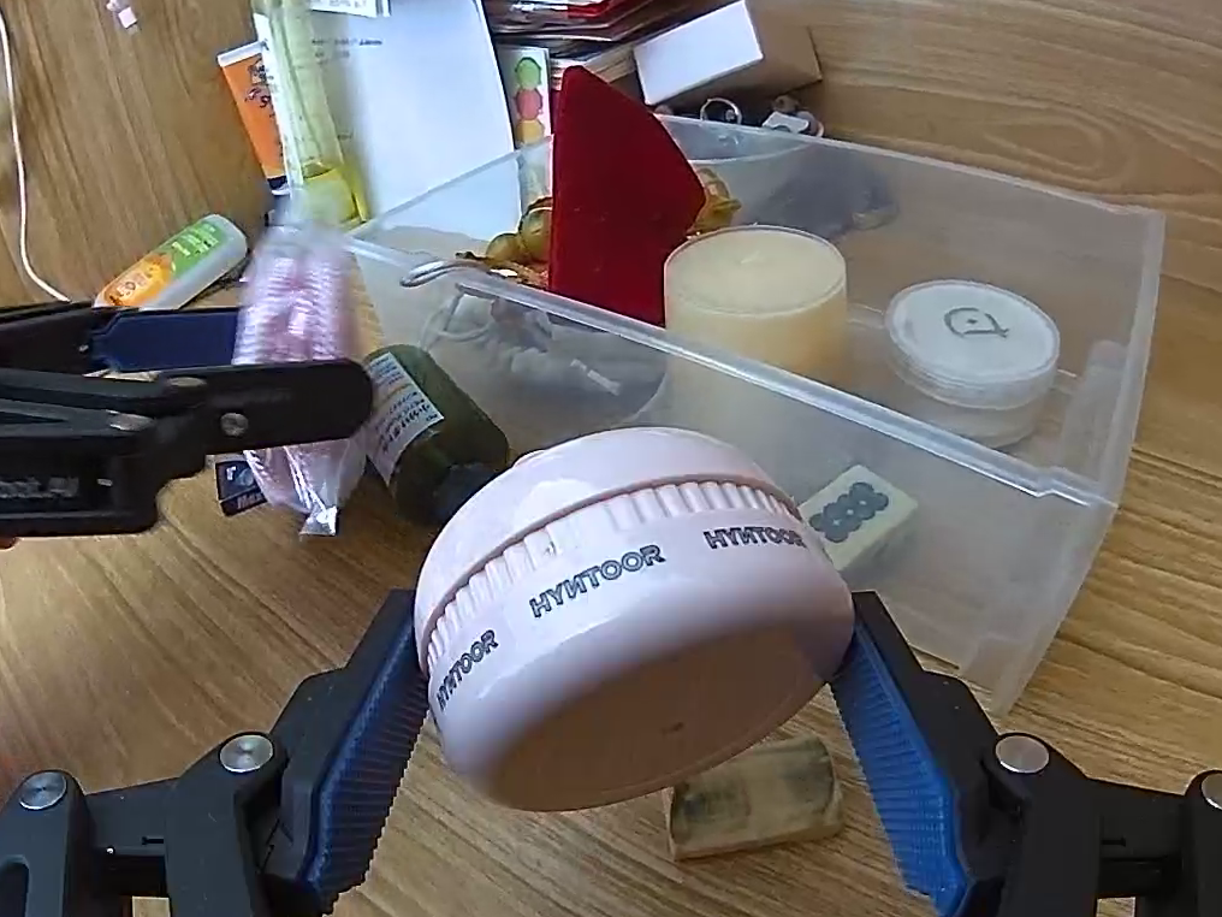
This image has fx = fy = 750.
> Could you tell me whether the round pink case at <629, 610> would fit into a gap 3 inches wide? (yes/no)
Yes
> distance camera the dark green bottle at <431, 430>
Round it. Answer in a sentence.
The depth at the dark green bottle at <431, 430> is 8 inches.
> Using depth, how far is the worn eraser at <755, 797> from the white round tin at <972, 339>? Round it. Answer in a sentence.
The distance of the worn eraser at <755, 797> from the white round tin at <972, 339> is about 6 inches.
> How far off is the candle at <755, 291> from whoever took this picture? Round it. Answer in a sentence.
The distance between the lens and the candle at <755, 291> is 8 inches.
